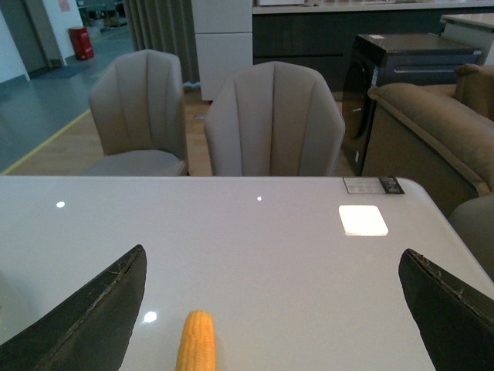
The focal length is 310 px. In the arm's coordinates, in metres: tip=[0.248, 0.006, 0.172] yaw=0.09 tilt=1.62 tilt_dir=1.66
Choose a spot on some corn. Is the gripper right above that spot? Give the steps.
Corn: pixel (196, 340)
Where the gripper would land: below the picture
Error right in the picture ≈ -0.079 m
Error up in the picture ≈ 0.168 m
Picture right, in the arm's axes = (cos(yaw), sin(yaw)) = (cos(0.09), sin(0.09)) = (0.996, 0.090)
Picture up, in the arm's axes = (-sin(yaw), cos(yaw)) = (-0.090, 0.996)
Move = error right × picture right + error up × picture up = -0.079 × (0.996, 0.090) + 0.168 × (-0.090, 0.996) = (-0.094, 0.160) m
Goal = tip + move = (0.248, 0.006) + (-0.094, 0.160) = (0.154, 0.166) m
Length of the move = √((-0.094)² + 0.160²) = 0.186 m
Lined up (within 0.02 m)? 0.186 ≥ 0.02, so no
